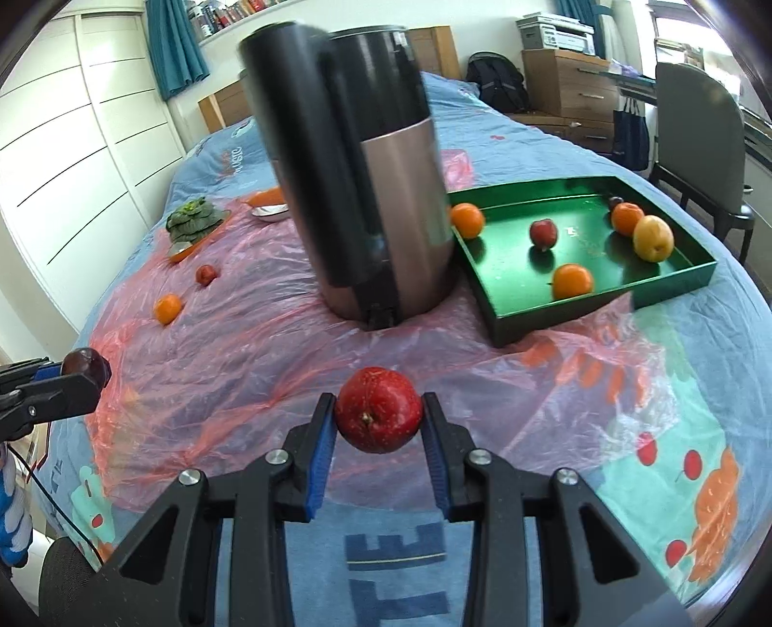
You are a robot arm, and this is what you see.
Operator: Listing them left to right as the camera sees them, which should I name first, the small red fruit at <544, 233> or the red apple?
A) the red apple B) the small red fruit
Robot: A)
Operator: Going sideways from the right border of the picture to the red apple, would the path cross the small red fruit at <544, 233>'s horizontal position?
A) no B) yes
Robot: B)
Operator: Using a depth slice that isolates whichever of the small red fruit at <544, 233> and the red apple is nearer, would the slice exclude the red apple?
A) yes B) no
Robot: B)
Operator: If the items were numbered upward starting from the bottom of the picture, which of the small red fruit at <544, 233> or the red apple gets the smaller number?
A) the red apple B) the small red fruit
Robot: A)
